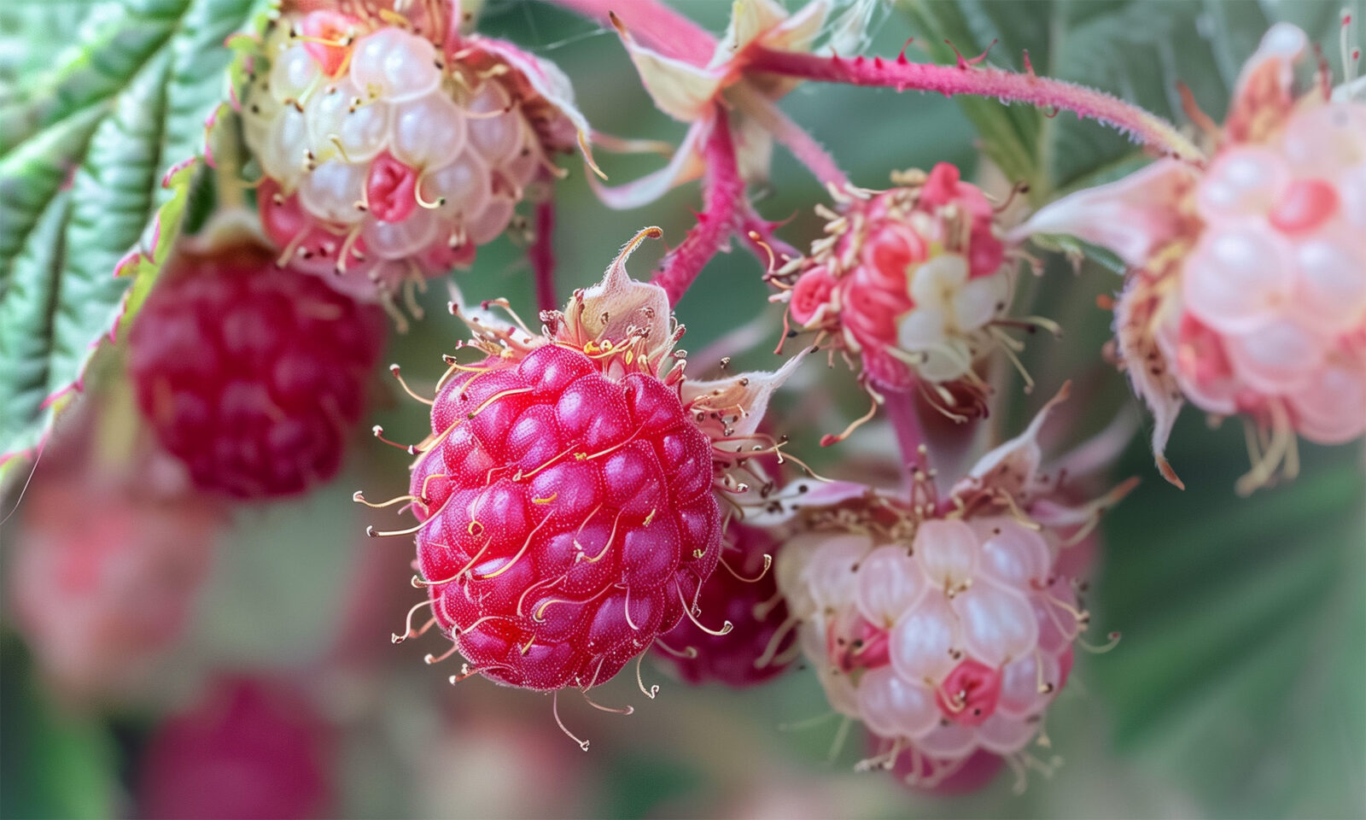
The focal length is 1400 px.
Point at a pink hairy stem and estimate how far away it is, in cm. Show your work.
Location: (980, 86)
Edge pixels: (750, 49), (1201, 152)
Span in pixels = √((1201 - 750)² + (152 - 49)²) = 463 px
Real span ≈ 2.7 cm
Depth = focal length · real span / span in pixels = 1400 · 2.7 / 463 = 8.2 cm
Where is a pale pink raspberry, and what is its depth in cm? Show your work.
Location: (944, 608)
Edge pixels: (867, 764), (1042, 414)
Span in pixels = √((1042 - 867)² + (764 - 414)²) = 391 px
Real span ≈ 2.4 cm
Depth = focal length · real span / span in pixels = 1400 · 2.4 / 391 = 8.6 cm
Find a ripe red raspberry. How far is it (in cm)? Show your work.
Location: (578, 487)
Edge pixels: (496, 680), (656, 229)
Span in pixels = √((656 - 496)² + (680 - 229)²) = 479 px
Real span ≈ 2.4 cm
Depth = focal length · real span / span in pixels = 1400 · 2.4 / 479 = 7.0 cm
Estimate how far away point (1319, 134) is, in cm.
7.1
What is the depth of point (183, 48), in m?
0.089
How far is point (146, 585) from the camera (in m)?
0.100
